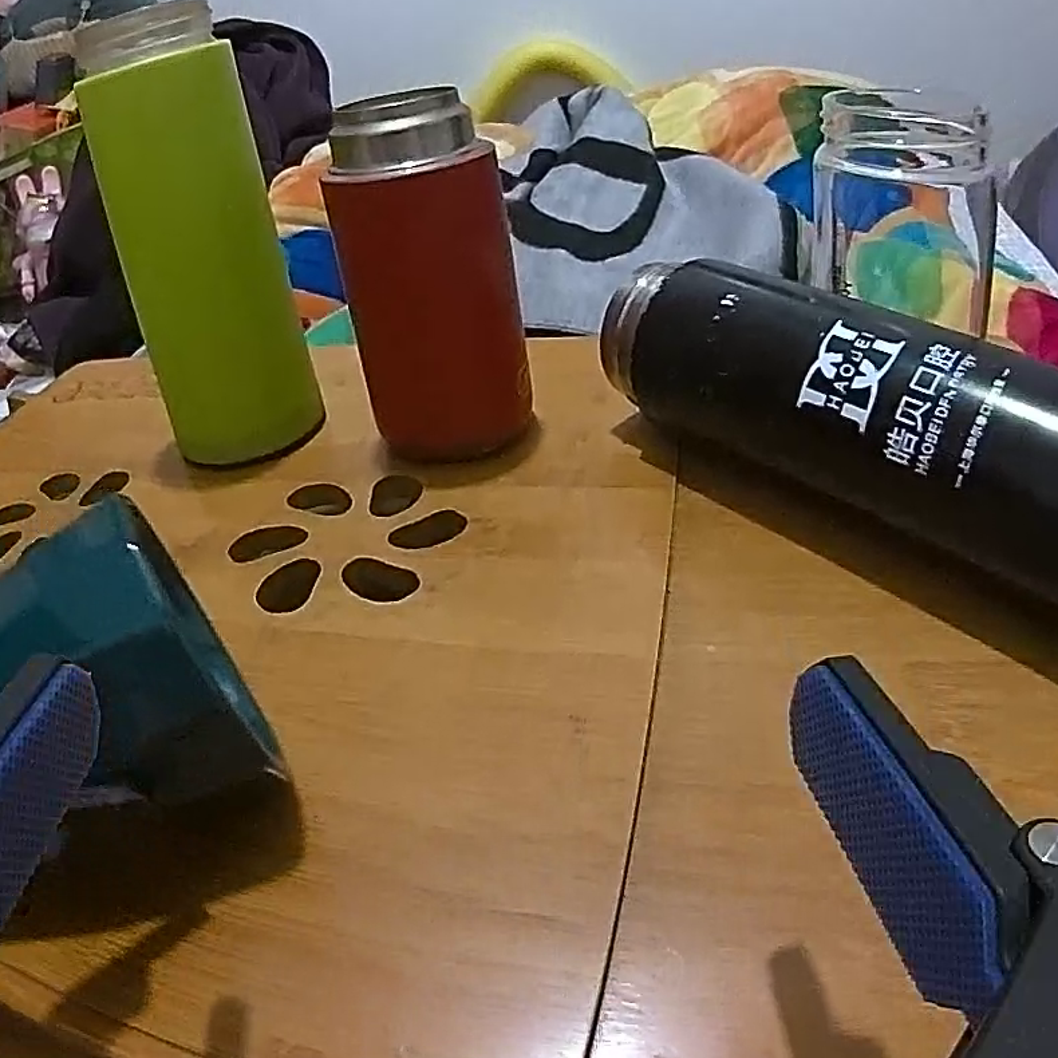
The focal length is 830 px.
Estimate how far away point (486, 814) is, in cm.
17.0
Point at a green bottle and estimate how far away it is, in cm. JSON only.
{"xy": [169, 135], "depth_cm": 26.7}
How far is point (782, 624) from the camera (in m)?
0.204
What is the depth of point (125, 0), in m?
1.673
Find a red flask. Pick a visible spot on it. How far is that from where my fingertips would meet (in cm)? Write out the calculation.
Where the fingertips would meet: pixel (443, 663), depth ~ 12.9 cm
Red flask: pixel (414, 177), depth ~ 24.9 cm
Ahead = object depth - fingertip depth = 24.9 - 12.9 = 12.0 cm
Right of the fingertips ~ -0.8 cm
Down from the fingertips ~ -11.7 cm
Straight-line distance = sqrt(ahead**2 + right**2 + down**2) = sqrt(12.0**2 + (-0.8)**2 + (-11.7)**2) = 16.8 cm
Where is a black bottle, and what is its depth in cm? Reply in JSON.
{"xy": [1046, 480], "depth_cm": 15.9}
